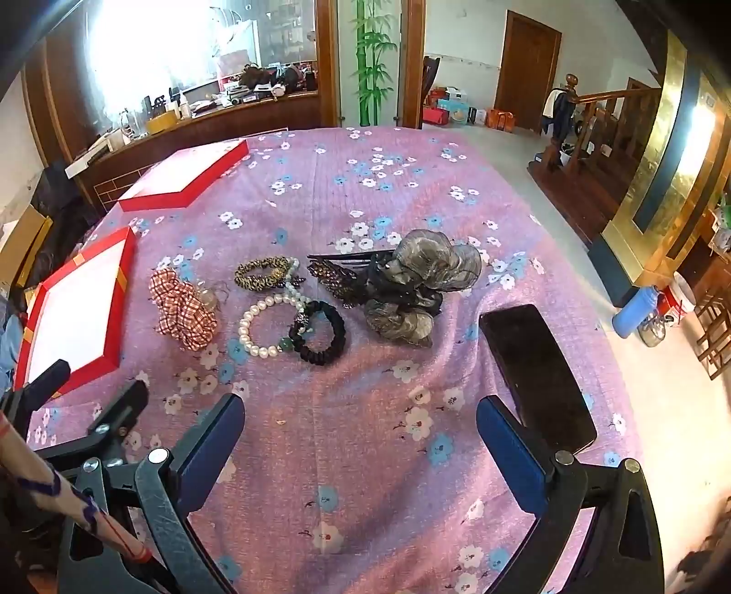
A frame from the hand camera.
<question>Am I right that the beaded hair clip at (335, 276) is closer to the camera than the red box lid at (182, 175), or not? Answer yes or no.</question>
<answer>yes</answer>
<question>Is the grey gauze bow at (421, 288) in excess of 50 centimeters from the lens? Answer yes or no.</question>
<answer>no</answer>
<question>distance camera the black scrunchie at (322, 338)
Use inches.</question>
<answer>That's 9.9 inches.</answer>
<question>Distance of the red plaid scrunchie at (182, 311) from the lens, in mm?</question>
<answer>212 millimeters, roughly.</answer>
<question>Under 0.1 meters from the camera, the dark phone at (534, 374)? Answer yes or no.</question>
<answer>no</answer>
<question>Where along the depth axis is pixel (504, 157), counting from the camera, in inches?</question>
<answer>Approximately 91.9 inches.</answer>
